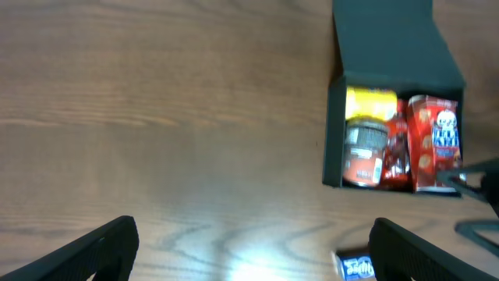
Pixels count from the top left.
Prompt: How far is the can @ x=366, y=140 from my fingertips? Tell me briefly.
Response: 36.4 cm in a straight line.

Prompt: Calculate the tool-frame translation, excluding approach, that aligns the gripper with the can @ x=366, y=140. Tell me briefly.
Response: It's 18.6 cm to the right and 10.6 cm down.

